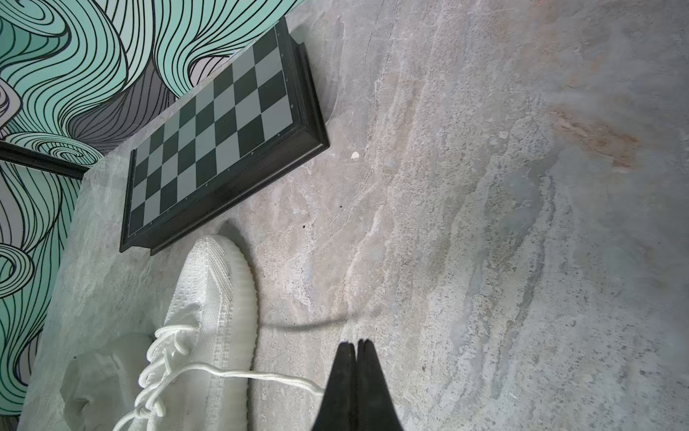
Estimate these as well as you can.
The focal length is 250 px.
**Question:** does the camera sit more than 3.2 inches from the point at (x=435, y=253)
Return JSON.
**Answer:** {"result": true}

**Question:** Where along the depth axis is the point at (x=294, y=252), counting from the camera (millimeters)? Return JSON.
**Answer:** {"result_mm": 244}

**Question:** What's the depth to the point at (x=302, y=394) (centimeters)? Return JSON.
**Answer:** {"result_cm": 21.1}

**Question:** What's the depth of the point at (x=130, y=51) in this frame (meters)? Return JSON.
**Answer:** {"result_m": 0.430}

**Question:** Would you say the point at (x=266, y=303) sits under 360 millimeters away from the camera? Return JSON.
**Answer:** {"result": true}

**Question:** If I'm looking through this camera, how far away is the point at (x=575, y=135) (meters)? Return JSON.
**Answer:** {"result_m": 0.152}

